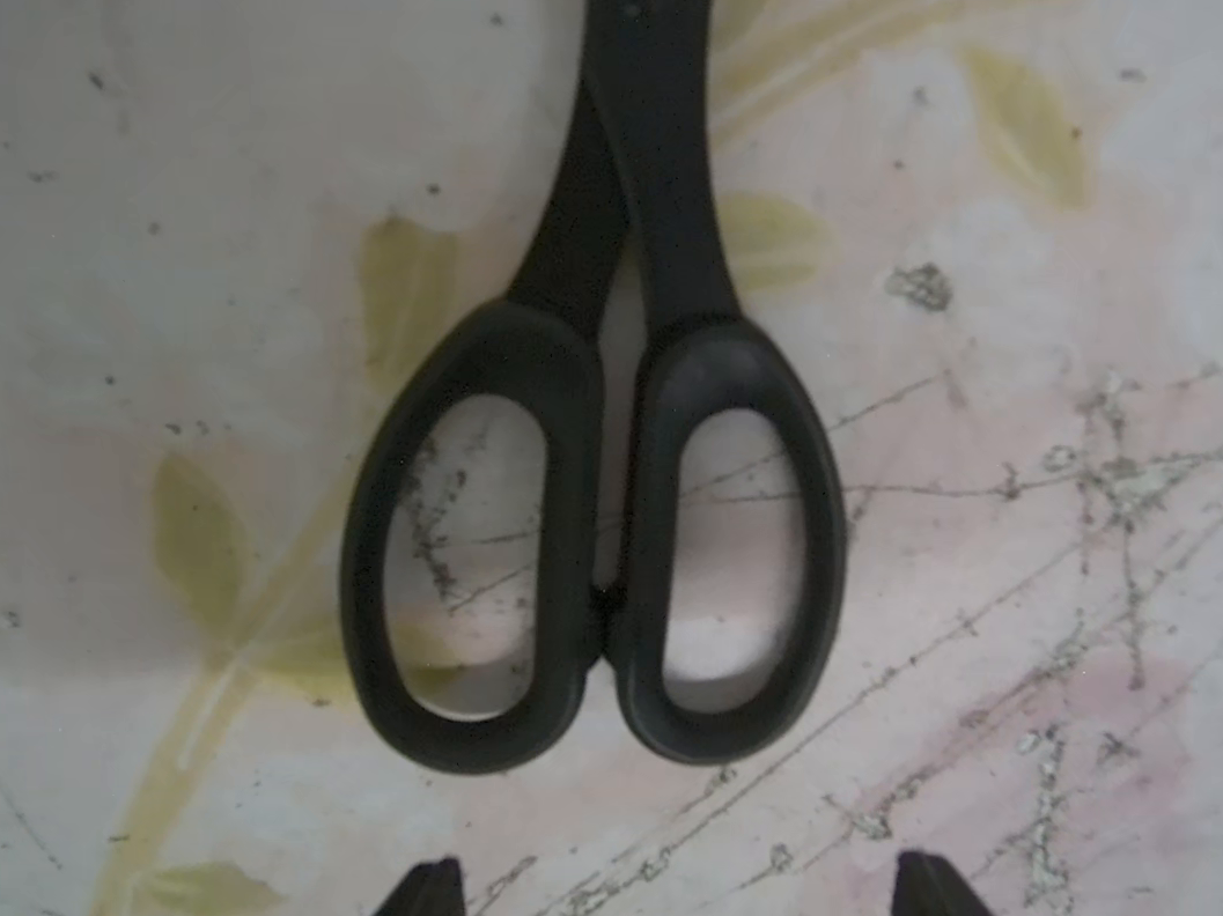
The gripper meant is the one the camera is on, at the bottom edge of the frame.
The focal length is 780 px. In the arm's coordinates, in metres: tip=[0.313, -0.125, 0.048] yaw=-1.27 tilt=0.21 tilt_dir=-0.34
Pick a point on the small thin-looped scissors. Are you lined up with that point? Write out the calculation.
Small thin-looped scissors: at (520, 349)
Going straight down, the gripper lands at: (658, 763)
Offset right in the picture: about -0.017 m
Offset up in the picture: about 0.060 m
Picture right, in the arm's axes = (cos(yaw), sin(yaw)) = (cos(-1.27), sin(-1.27)) = (0.296, -0.955)
Picture up, in the arm's axes = (-sin(yaw), cos(yaw)) = (0.955, 0.296)
Move = offset right * picture right + offset up * picture up = -0.017 * (0.296, -0.955) + 0.060 * (0.955, 0.296) = (0.052, 0.034) m
Goal = tip + move = (0.313, -0.125) + (0.052, 0.034) = (0.365, -0.091) m
Length of the move = sqrt(0.052^2 + 0.034^2) = 0.062 m
Lined up (within 0.02 m)? 0.062 >= 0.02, so no
